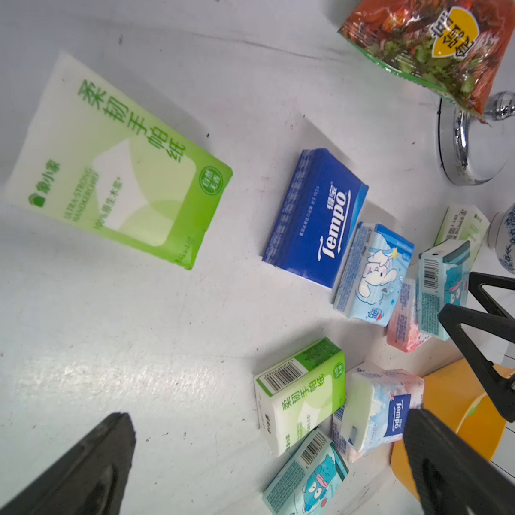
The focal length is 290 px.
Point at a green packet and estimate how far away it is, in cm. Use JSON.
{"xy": [107, 170], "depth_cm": 11.0}
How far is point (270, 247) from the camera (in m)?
0.188
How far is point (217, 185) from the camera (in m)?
0.137
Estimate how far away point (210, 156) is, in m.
0.135
